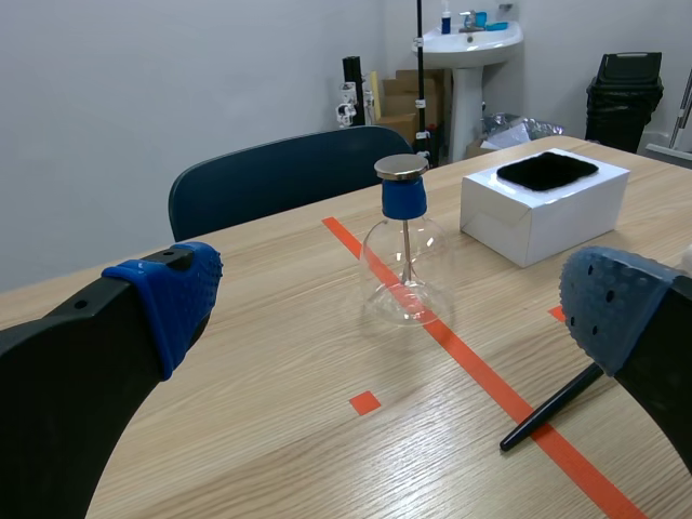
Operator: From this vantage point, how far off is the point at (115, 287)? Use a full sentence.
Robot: Measured from the camera, the point at (115, 287) is 81 millimetres away.
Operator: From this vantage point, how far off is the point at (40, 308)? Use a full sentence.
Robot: Measured from the camera, the point at (40, 308) is 502 millimetres away.
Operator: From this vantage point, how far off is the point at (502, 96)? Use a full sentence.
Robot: Measured from the camera, the point at (502, 96) is 2447 millimetres away.
